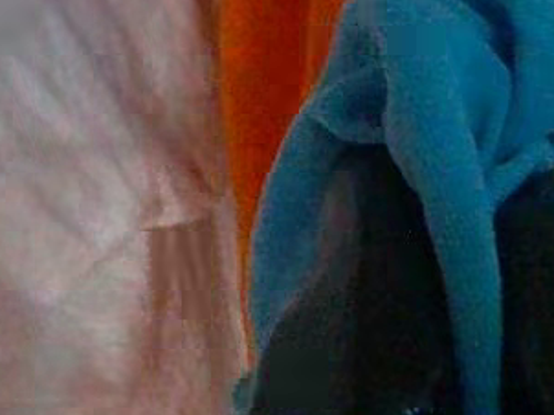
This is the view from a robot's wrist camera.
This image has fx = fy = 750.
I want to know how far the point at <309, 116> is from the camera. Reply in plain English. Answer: From where the picture was taken, the point at <309, 116> is about 9.3 centimetres away.
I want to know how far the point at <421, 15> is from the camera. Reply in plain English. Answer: From where the picture was taken, the point at <421, 15> is about 7.4 centimetres away.
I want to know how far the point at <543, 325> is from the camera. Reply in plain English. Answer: From where the picture was taken, the point at <543, 325> is about 6.0 centimetres away.
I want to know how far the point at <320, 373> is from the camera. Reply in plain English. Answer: From where the picture was taken, the point at <320, 373> is about 6.2 centimetres away.
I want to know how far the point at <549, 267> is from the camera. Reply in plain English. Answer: From where the picture was taken, the point at <549, 267> is about 6.5 centimetres away.
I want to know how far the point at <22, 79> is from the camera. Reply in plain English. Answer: From where the picture was taken, the point at <22, 79> is about 22.9 centimetres away.
